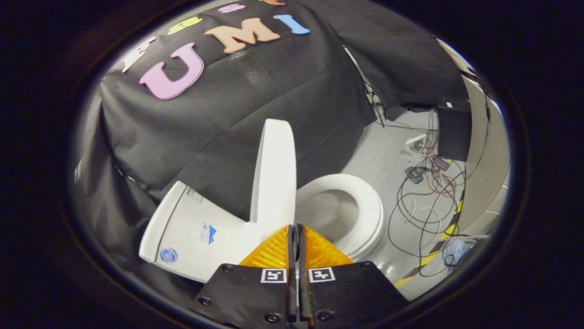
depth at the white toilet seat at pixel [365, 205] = 0.33 m
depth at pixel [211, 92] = 0.49 m
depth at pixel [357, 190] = 0.37 m
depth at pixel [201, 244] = 0.29 m
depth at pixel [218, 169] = 0.62 m
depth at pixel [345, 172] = 1.02 m
